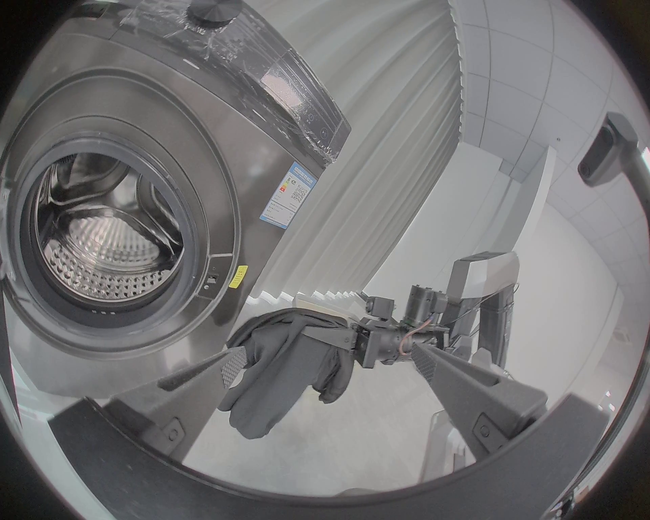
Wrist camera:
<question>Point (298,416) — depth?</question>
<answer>Its depth is about 0.538 m.</answer>
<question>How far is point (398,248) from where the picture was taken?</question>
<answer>That's 2.378 m.</answer>
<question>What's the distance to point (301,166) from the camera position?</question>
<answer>Point (301,166) sits about 0.267 m away.</answer>
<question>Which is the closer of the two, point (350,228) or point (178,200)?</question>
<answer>Point (178,200) is closest.</answer>
